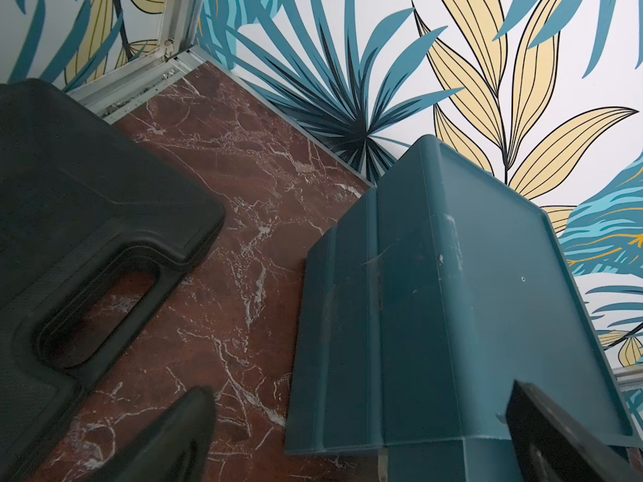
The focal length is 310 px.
Would lining up on the black case at <51, 207> mean heading right?
[A] No [B] Yes
Answer: A
How far does the hand have to reach forward to get level with the black case at <51, 207>?
[A] 41.7 cm [B] 8.0 cm [C] 24.1 cm [D] 13.9 cm
Answer: D
